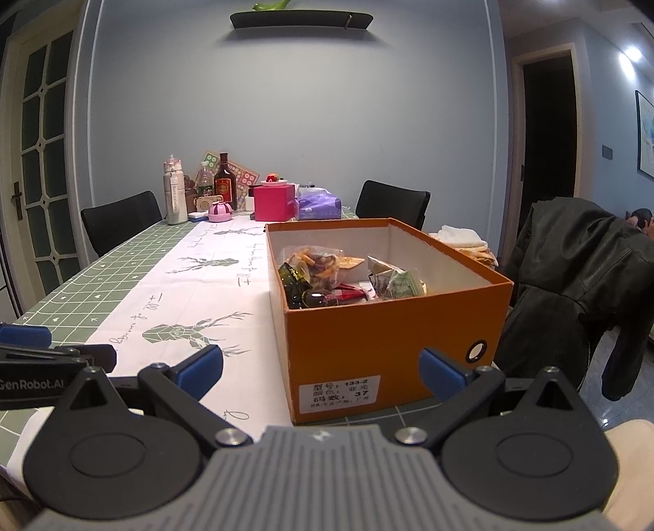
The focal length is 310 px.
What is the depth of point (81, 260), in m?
1.302
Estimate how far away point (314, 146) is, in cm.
122.4
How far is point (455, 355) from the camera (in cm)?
25.6
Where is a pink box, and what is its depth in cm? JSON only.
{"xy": [273, 201], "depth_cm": 99.2}
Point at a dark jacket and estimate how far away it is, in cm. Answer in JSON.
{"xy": [580, 268], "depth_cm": 50.4}
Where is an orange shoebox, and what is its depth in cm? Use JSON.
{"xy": [348, 360], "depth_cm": 22.9}
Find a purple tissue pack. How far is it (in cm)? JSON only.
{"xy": [321, 205], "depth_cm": 100.3}
